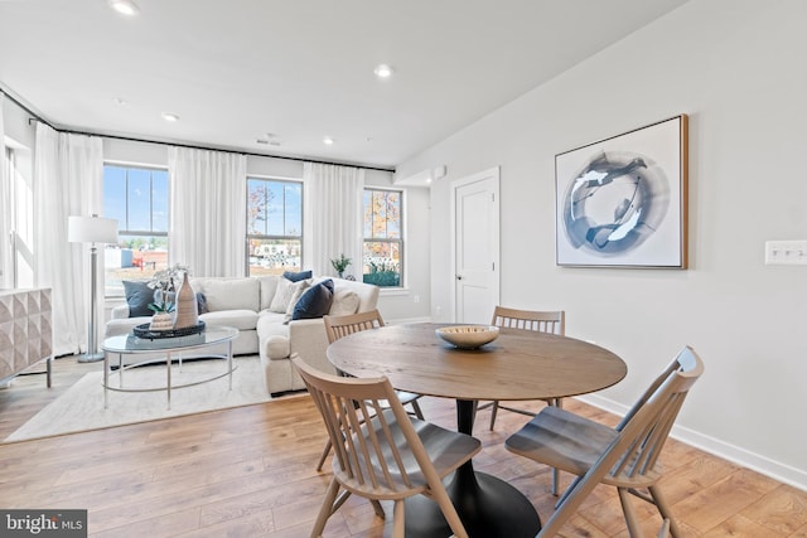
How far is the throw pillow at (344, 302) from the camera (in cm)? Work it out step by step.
Edges: (331, 303), (359, 303)
True size ≈ 25.4 cm
Apparent size = 359 - 331 = 28 px
Focal length ≈ 370 px
Depth = focal length * true size / apparent size = 370 * 25.4 / 28 = 335.6 cm
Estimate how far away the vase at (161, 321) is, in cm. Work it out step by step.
Edges: (149, 323), (174, 323)
True size ≈ 20.0 cm
Apparent size = 174 - 149 = 25 px
Depth = focal length * true size / apparent size = 370 * 20.0 / 25 = 296.0 cm
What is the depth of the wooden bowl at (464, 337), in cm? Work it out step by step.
Edges: (436, 334), (499, 334)
True size ≈ 26.0 cm
Apparent size = 499 - 436 = 63 px
Depth = focal length * true size / apparent size = 370 * 26.0 / 63 = 152.7 cm
